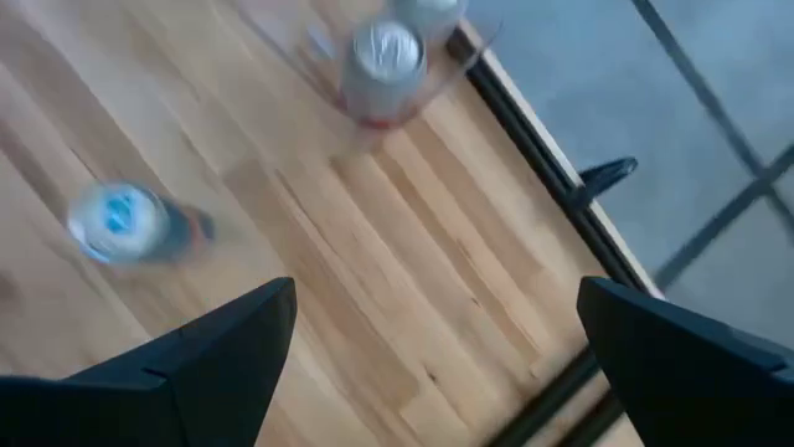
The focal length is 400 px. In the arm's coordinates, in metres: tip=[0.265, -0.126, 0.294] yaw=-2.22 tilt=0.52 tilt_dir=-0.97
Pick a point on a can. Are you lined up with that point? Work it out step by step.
Can: pixel (130, 227)
Going straight down, the gripper lands at: (363, 280)
Offset right in the image ≈ -0.154 m
Offset up in the image ≈ 0.034 m
Image right, in the arm's axes = (cos(yaw), sin(yaw)) = (cos(-2.22), sin(-2.22)) = (-0.605, -0.797)
Image up, in the arm's axes = (-sin(yaw), cos(yaw)) = (0.797, -0.605)
Move = offset right × image right + offset up × image up = -0.154 × (-0.605, -0.797) + 0.034 × (0.797, -0.605) = (0.120, 0.102) m
Goal = tip + move = (0.265, -0.126) + (0.120, 0.102) = (0.385, -0.024) m
Distance to move = √(0.120² + 0.102²) = 0.157 m
Lined up (within 0.02 m)? 0.157 ≥ 0.02, so no
